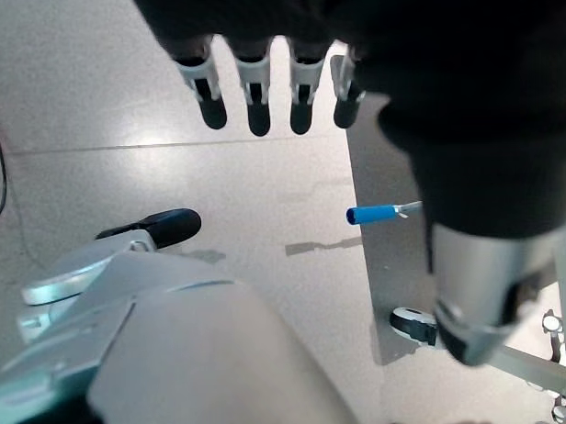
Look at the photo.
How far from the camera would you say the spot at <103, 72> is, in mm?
587mm
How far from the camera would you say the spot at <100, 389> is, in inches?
3.1in
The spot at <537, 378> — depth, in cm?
45.8cm
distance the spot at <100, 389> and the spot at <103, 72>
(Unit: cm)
67.1cm
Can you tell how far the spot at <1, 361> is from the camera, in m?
0.496m
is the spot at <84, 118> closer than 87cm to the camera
yep
